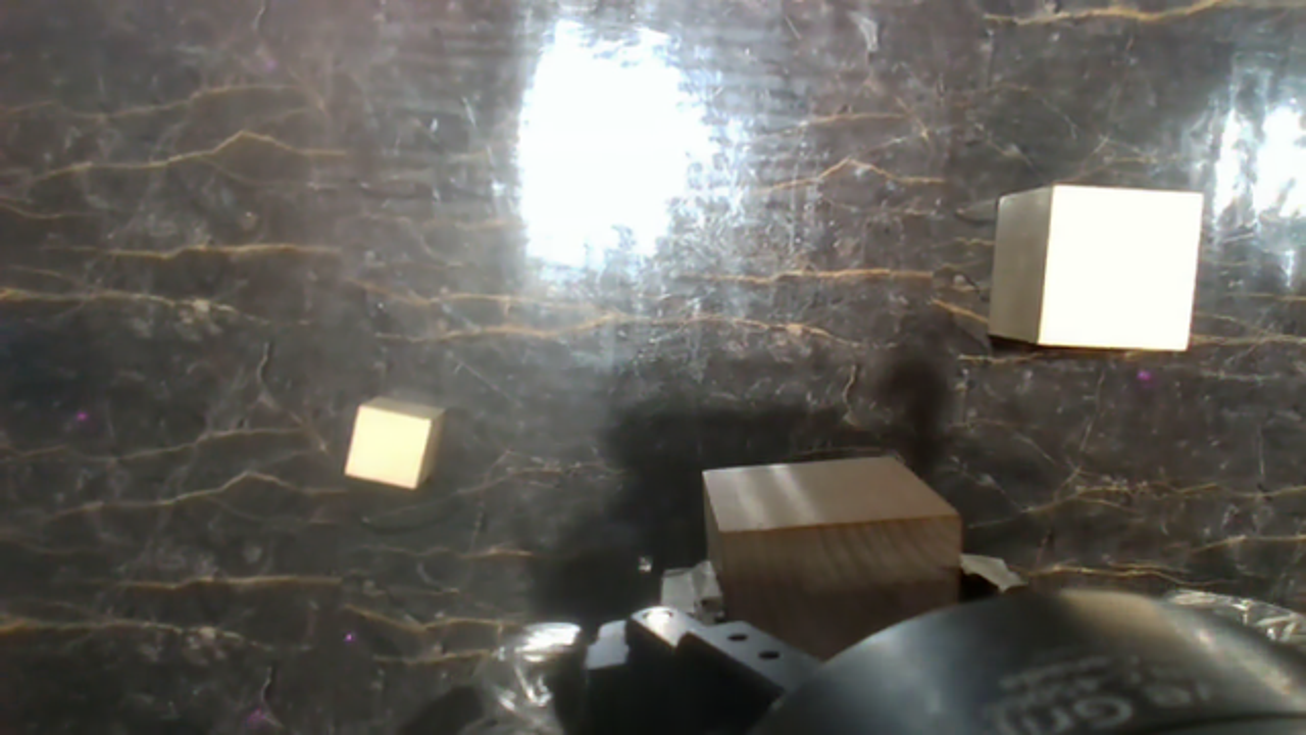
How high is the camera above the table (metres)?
0.408 meters.

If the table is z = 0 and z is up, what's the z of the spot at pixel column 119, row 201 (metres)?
0.000 meters.

